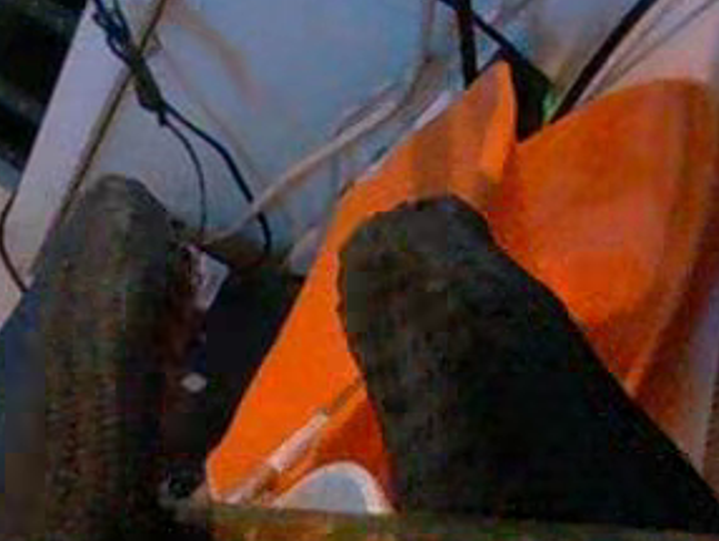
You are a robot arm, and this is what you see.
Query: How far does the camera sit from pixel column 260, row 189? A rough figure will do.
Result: 26 inches
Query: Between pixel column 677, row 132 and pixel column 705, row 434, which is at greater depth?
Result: Pixel column 677, row 132
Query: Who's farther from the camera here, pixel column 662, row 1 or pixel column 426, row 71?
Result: Pixel column 426, row 71
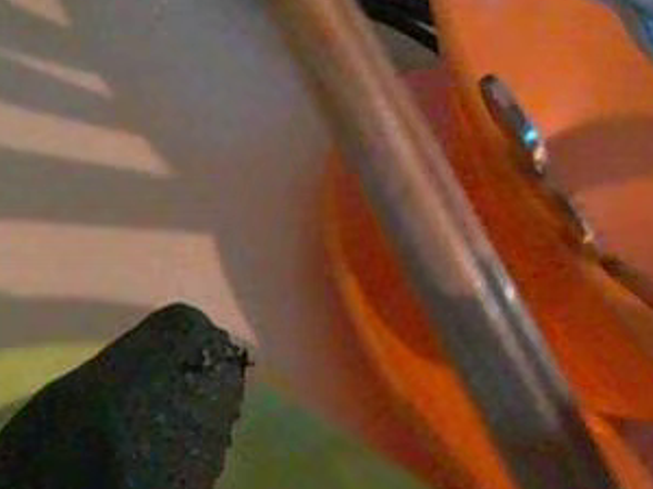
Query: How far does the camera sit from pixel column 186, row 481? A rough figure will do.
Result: 3 inches
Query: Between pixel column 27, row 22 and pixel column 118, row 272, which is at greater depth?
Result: Pixel column 27, row 22
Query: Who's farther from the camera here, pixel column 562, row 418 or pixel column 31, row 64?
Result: Pixel column 31, row 64
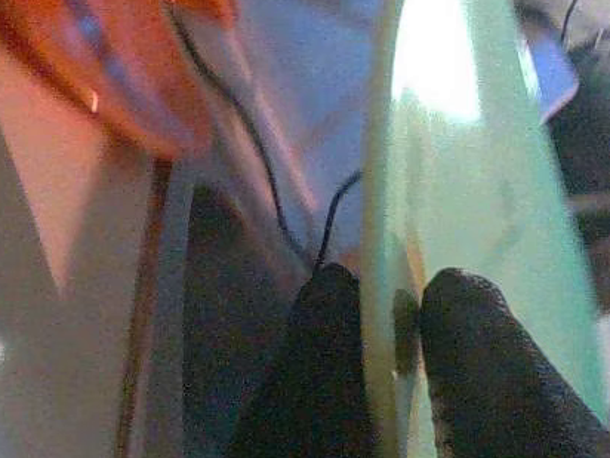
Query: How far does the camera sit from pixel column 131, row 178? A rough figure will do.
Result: 10 inches
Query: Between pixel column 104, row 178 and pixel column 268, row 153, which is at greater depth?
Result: Pixel column 268, row 153
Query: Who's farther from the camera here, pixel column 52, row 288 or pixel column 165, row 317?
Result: Pixel column 165, row 317
